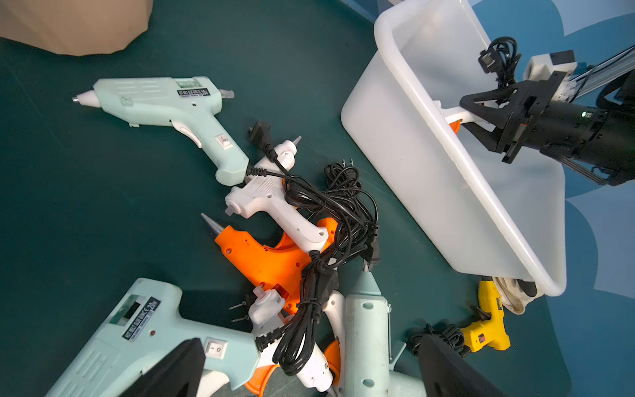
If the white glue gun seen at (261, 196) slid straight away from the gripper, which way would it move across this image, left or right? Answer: left
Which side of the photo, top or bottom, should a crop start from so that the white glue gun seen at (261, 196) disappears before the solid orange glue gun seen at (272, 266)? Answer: top
